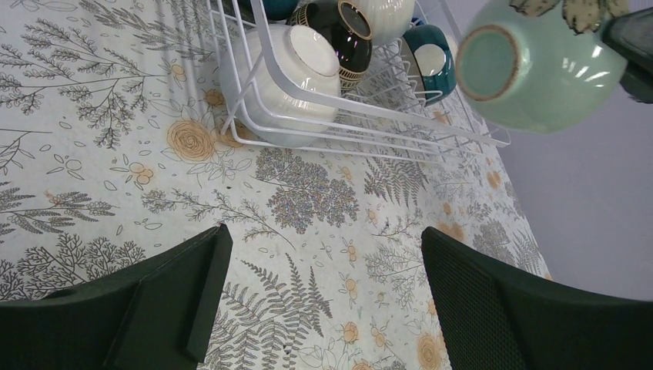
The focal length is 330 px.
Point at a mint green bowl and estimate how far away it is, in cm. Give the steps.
Position in the image: (538, 72)
Edges: (473, 20), (591, 113)
Span in the image = √((591 - 473)² + (113 - 20)²) = 150 px
Physical span ≈ 10.5 cm
Depth = focal length × physical span / span in the image = 330 × 10.5 / 150 = 23.1 cm
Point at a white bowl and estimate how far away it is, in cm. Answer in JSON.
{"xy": [306, 59], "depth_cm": 26.9}
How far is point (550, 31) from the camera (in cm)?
20.5
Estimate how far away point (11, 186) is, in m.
0.190
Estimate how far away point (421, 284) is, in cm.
40.1
